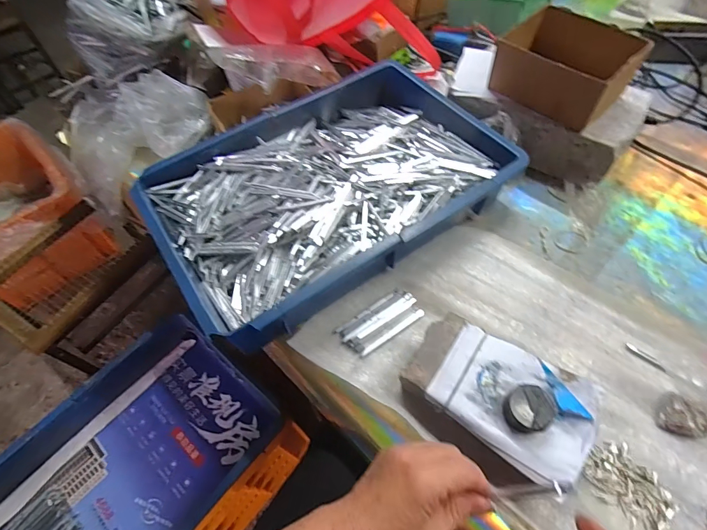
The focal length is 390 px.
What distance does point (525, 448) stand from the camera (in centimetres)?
33.4

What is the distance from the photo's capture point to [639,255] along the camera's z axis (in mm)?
478

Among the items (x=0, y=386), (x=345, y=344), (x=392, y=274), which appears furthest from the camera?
(x=0, y=386)

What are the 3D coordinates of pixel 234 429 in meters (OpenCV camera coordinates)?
(-0.195, 0.271, 0.638)

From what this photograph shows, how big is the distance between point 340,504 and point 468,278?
27.9 centimetres

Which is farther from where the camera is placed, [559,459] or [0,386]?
[0,386]

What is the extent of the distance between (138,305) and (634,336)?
1.061 m

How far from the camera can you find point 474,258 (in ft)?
1.537

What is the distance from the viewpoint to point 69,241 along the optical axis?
3.252 ft

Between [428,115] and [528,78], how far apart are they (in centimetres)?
13.5

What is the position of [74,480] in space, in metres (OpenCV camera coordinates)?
(-0.428, 0.331, 0.593)

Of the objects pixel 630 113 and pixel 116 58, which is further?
pixel 116 58

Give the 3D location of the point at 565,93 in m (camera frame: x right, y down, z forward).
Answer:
(0.260, -0.210, 0.474)

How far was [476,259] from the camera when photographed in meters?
0.468

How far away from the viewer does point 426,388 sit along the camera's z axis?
0.367 meters

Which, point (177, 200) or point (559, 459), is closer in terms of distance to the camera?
point (559, 459)

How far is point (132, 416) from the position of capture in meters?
0.649

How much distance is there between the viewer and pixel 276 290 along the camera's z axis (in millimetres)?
458

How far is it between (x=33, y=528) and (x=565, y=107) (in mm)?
926

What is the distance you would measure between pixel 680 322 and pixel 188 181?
0.612 metres

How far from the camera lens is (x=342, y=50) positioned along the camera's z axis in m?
0.632

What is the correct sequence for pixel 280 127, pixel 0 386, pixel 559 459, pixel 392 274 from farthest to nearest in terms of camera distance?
pixel 0 386, pixel 280 127, pixel 392 274, pixel 559 459

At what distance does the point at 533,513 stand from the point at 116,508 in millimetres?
583
